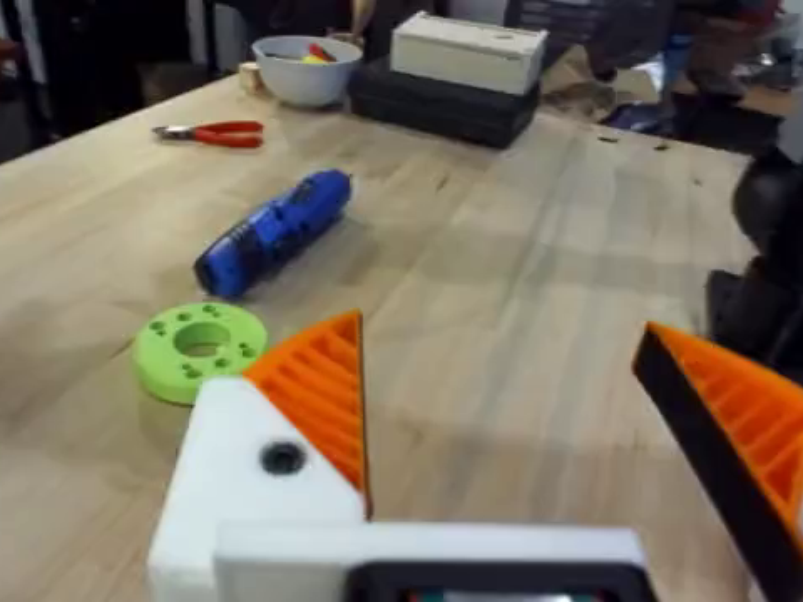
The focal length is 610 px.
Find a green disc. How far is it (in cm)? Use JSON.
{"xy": [201, 341], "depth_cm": 42.6}
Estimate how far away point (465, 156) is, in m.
0.763
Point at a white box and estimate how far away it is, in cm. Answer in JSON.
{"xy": [480, 56], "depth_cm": 78.0}
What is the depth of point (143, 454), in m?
0.352
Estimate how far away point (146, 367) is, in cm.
38.4
